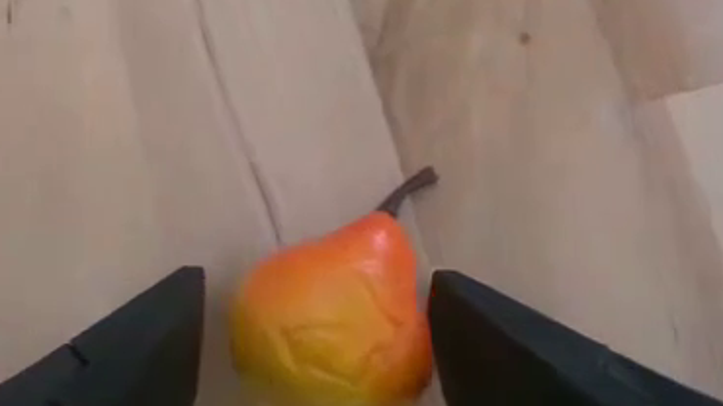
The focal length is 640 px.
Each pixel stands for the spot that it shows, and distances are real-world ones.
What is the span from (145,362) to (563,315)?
76 millimetres

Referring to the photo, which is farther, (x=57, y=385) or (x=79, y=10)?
(x=79, y=10)

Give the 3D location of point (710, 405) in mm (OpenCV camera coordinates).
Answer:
(34, 20, 68)

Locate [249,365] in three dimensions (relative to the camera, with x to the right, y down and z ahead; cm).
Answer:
(-1.7, 2.5, 9.6)

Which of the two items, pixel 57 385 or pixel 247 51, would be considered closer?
pixel 57 385

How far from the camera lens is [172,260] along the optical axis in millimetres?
112

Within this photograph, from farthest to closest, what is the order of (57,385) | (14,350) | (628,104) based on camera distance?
(628,104) > (14,350) > (57,385)

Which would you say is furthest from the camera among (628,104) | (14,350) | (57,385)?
(628,104)

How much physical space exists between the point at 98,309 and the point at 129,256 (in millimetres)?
11

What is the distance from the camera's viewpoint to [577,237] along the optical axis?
0.394ft

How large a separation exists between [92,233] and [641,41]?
11.0 centimetres

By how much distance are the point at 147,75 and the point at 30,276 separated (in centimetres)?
4.4

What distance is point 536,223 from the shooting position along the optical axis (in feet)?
0.39

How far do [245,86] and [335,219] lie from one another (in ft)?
0.10

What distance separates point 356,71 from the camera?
0.401 feet

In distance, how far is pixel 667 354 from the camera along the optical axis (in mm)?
118

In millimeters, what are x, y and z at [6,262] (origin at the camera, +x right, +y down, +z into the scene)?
(-65, 11, 108)

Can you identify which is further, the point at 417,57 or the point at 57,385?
the point at 417,57

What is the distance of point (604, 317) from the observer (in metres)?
0.12

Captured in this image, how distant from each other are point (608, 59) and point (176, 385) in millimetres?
99

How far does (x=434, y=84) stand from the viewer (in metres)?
0.12

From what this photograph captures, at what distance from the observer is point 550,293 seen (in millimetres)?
118

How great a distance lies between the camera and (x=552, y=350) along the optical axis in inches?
3.09
